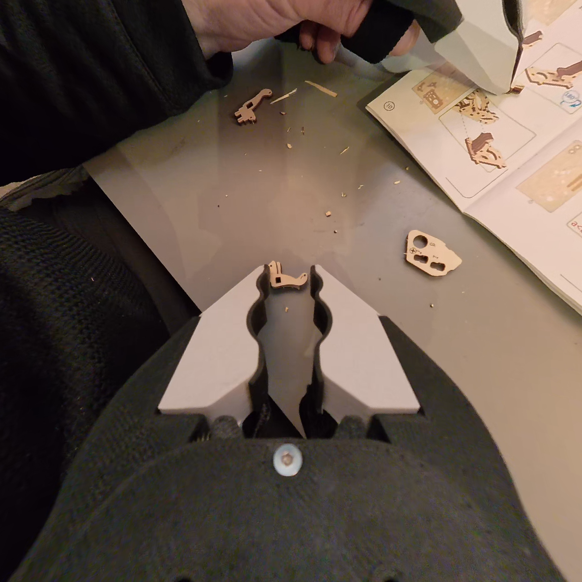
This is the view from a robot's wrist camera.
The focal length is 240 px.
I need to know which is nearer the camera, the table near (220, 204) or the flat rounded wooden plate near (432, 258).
The flat rounded wooden plate.

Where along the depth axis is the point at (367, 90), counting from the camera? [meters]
0.168 meters.

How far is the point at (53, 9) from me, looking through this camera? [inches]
5.0 inches.

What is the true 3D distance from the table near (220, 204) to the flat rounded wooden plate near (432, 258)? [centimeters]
14.5 centimeters.

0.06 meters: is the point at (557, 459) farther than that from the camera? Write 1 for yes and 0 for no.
1

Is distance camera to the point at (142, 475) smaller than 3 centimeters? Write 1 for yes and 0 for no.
0

